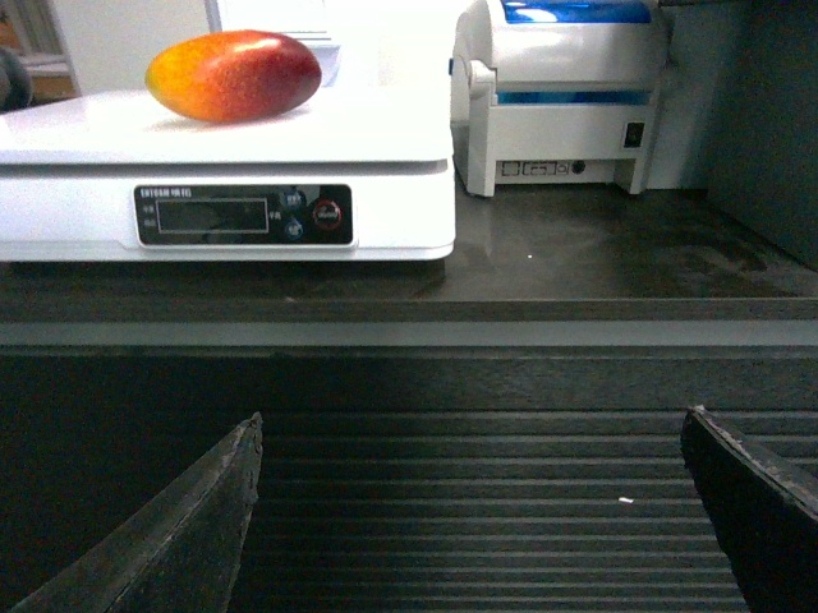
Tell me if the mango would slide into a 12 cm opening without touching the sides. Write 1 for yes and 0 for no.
1

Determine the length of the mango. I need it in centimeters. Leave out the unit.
11.8

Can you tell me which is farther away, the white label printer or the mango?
white label printer

